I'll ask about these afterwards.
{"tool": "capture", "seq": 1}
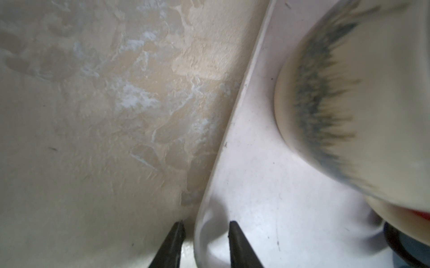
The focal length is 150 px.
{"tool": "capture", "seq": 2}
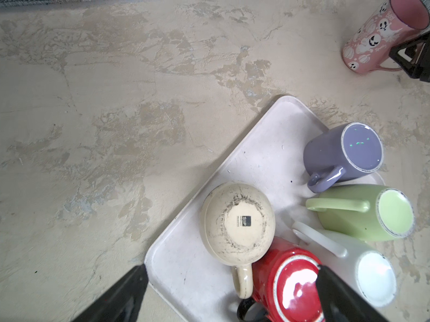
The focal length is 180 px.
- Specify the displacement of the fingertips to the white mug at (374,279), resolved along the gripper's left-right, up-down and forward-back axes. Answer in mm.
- right: 165 mm; down: 121 mm; forward: 61 mm
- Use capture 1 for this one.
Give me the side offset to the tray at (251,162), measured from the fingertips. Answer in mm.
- right: 32 mm
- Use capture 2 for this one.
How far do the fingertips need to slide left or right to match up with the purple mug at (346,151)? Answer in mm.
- right: 169 mm
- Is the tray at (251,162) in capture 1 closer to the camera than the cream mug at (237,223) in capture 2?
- yes
